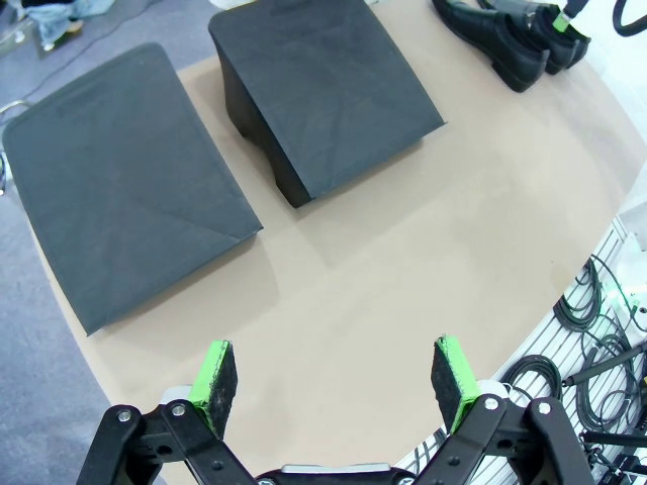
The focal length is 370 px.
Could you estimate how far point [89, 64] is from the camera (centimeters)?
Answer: ~146.1 cm
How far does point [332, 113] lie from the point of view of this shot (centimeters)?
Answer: ~39.6 cm
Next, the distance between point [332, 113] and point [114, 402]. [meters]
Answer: ~0.416 m
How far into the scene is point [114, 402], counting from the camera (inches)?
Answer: ~13.5 in
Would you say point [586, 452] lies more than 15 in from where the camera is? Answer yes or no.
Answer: Yes
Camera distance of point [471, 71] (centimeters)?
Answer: ~56.5 cm
